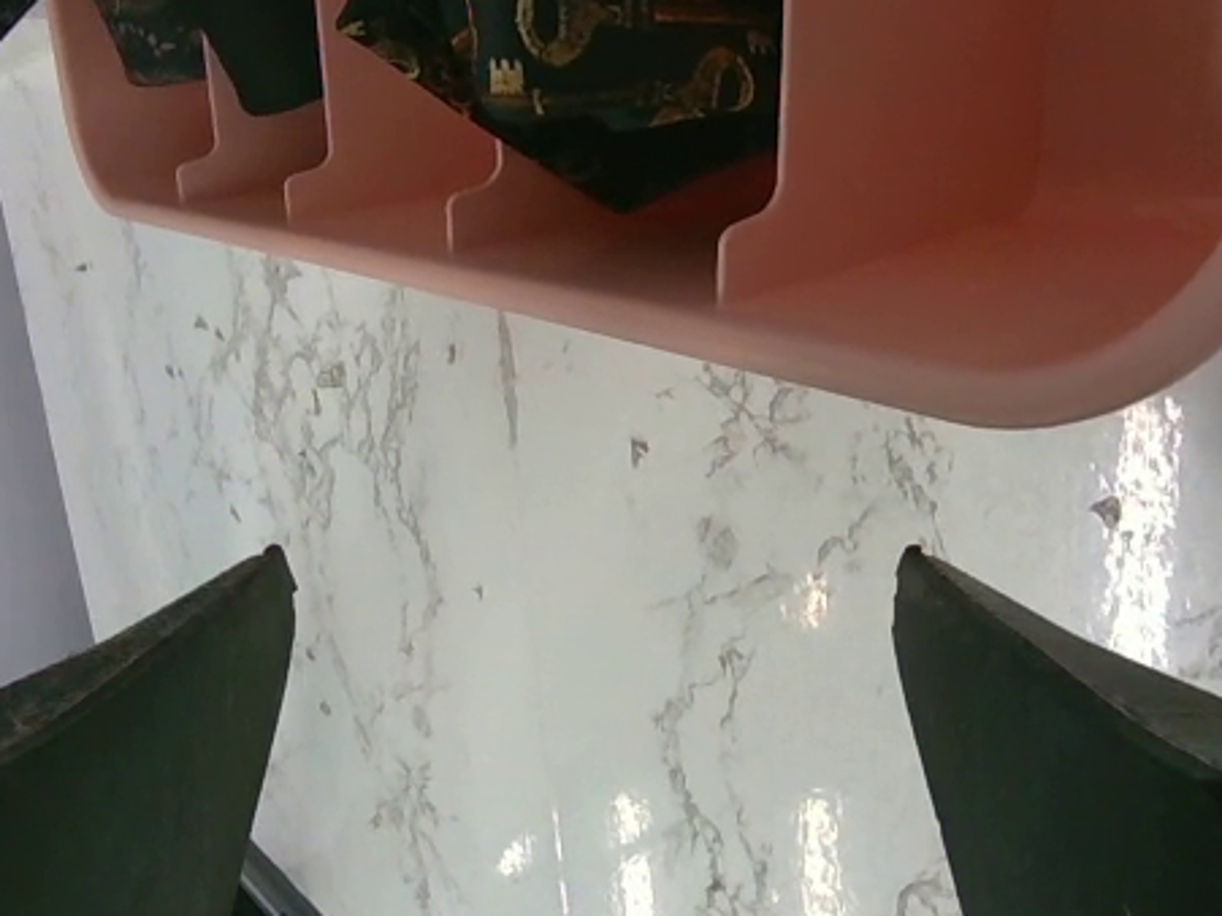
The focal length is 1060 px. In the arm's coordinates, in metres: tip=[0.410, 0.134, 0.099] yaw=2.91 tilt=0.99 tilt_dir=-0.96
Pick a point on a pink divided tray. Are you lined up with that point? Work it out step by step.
Pink divided tray: at (1117, 31)
Going straight down, the gripper lands at: (932, 457)
Offset right in the image ≈ 0.029 m
Offset up in the image ≈ 0.076 m
Image right, in the arm's axes = (cos(yaw), sin(yaw)) = (cos(2.91), sin(2.91)) = (-0.973, 0.230)
Image up, in the arm's axes = (-sin(yaw), cos(yaw)) = (-0.230, -0.973)
Move = offset right × image right + offset up × image up = 0.029 × (-0.973, 0.230) + 0.076 × (-0.230, -0.973) = (-0.046, -0.067) m
Goal = tip + move = (0.410, 0.134) + (-0.046, -0.067) = (0.364, 0.067) m
Length of the move = √((-0.046)² + (-0.067)²) = 0.081 m
Lined up (within 0.02 m)? 0.081 ≥ 0.02, so no
